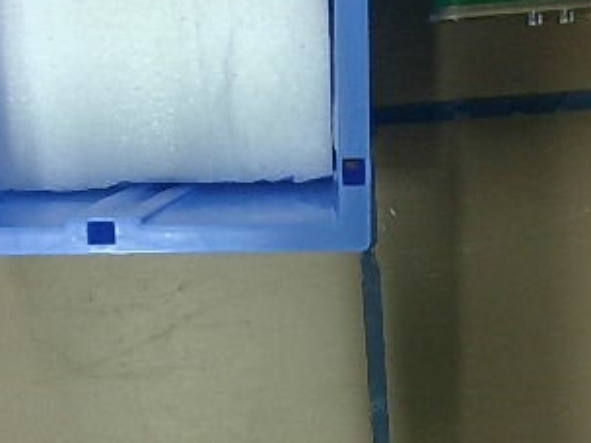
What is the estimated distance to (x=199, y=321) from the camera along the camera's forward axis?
0.487 m

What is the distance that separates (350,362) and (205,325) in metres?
0.082

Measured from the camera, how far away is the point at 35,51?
0.438 meters

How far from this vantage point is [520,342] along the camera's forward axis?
483mm

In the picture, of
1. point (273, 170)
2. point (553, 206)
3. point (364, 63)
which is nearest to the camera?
point (364, 63)

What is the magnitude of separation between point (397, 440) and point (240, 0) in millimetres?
246

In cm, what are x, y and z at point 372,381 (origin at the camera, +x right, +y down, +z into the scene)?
(4.2, 8.8, 48.8)

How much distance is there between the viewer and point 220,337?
1.601 feet

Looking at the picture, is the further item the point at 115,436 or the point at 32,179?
the point at 115,436

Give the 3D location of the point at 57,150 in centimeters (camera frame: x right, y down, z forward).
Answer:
(-11.5, -3.4, 44.4)

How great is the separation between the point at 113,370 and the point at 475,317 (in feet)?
0.654

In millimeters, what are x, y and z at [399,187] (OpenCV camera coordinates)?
(55, -18, 475)

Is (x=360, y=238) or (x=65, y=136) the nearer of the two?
(x=360, y=238)

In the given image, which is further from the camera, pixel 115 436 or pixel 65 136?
pixel 115 436

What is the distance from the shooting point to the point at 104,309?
1.602ft

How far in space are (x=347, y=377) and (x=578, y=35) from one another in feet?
0.704

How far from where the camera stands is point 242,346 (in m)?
0.488

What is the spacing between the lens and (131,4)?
0.434 m

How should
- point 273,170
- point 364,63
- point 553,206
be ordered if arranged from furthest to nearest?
point 553,206 > point 273,170 > point 364,63

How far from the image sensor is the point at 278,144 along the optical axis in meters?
0.440

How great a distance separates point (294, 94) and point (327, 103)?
0.65 inches

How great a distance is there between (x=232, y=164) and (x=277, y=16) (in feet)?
0.238

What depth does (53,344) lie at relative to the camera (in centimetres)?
49.2
